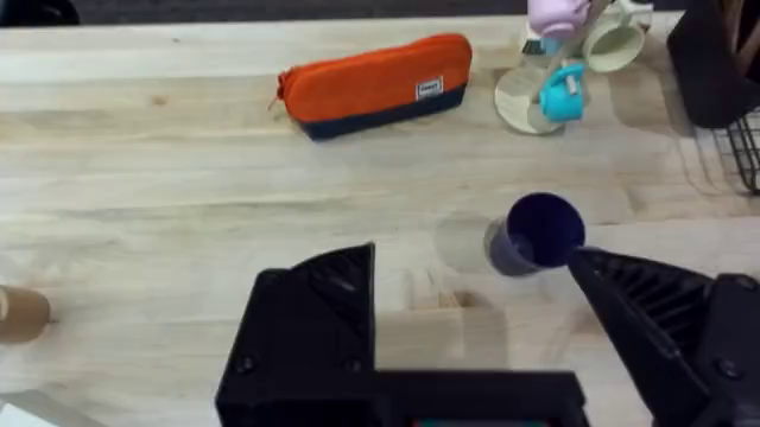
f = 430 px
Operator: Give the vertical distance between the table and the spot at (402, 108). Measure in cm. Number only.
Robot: 2.9
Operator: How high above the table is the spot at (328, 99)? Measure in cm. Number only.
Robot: 6.2
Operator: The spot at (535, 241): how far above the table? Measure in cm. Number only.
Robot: 2.5
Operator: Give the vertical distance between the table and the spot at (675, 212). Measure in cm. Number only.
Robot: 0.0
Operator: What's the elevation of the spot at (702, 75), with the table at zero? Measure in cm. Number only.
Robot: 7.7
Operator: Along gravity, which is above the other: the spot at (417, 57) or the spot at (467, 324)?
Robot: spot at (417, 57)
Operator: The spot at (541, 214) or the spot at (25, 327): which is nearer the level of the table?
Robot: spot at (25, 327)
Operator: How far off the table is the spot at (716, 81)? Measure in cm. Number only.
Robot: 9.4
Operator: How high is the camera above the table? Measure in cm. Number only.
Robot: 49.7
